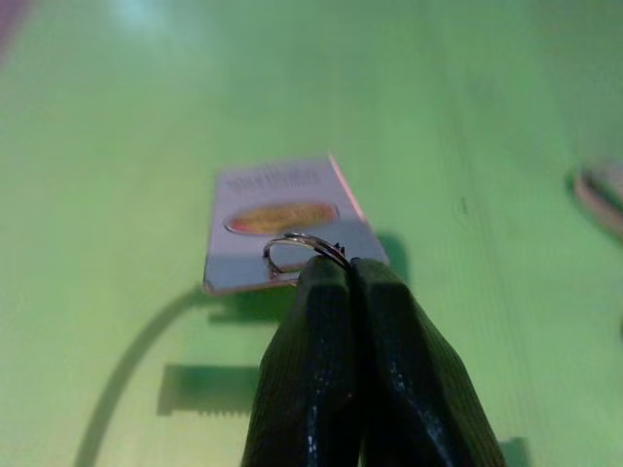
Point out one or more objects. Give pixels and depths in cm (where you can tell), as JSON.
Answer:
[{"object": "key ring", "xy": [297, 251]}, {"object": "tag", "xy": [282, 223], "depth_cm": 14.3}]

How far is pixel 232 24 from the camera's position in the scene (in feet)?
0.636

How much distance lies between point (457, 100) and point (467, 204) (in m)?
0.055

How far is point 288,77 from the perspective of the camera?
0.593 ft

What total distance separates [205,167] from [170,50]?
72mm

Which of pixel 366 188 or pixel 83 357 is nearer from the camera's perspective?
pixel 83 357

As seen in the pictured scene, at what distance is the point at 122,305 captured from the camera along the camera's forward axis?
0.133 metres

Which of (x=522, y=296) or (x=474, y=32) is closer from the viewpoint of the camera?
(x=522, y=296)

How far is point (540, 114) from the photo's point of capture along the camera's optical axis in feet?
0.582

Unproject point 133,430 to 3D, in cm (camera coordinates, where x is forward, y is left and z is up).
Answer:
(11.8, 5.4, -5.9)

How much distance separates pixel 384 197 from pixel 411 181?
0.56 inches

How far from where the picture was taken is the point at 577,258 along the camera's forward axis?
148mm

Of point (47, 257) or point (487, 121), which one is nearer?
point (47, 257)

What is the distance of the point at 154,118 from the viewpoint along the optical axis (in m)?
0.168

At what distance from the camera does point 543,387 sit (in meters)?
0.127

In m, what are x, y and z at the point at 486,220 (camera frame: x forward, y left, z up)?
(0.153, -0.068, 0.006)

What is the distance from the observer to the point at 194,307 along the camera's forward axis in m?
0.133

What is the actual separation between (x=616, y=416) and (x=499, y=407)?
1.50 inches
